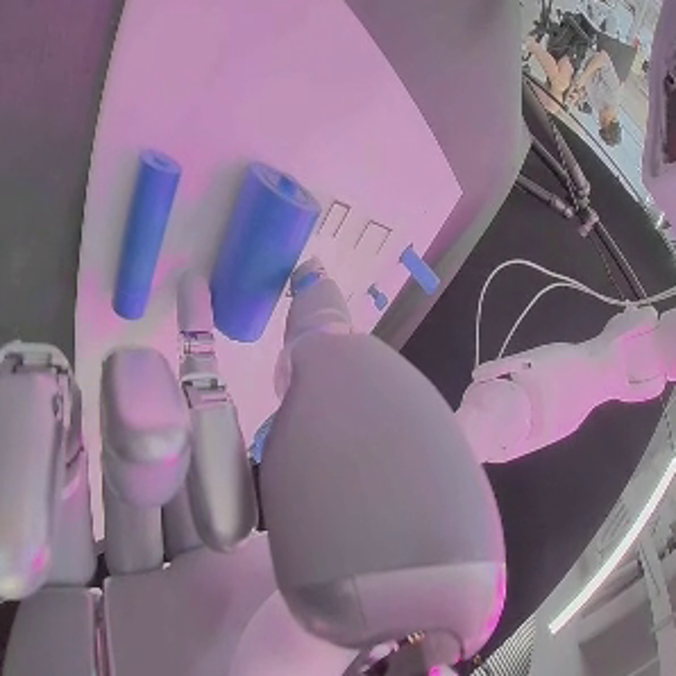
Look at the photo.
1. How far away does the spot at (155,171) sit from the point where this was shot? Round it. Reply in plain English.
7 centimeters, roughly.
2. Is the spot at (436,162) less than 12 centimeters away from where the picture was taken?
no
3. between the thick blue cylinder at (264,252) and the thin blue cylinder at (146,232) which is further from camera
Reply in plain English.
The thick blue cylinder sits farther back.
4. Could you estimate how far the spot at (402,107) is from the camera? Round it. Reply in plain English.
Depth: 18 centimeters.
5. Which of the spot at (157,302) and the spot at (132,157) is at the greater distance from the camera? Reply in plain English.
The spot at (157,302), by depth.
